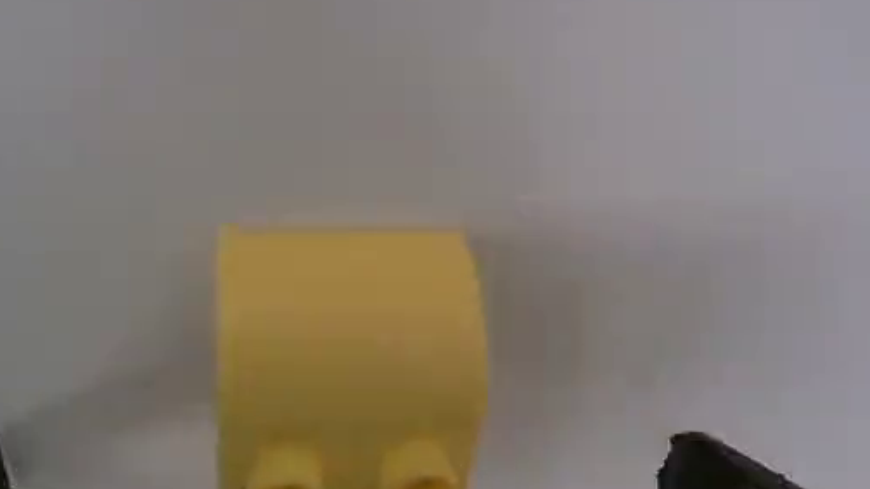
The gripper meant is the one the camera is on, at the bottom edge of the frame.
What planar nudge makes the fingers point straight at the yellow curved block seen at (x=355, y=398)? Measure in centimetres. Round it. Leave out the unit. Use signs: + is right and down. (0, -2)
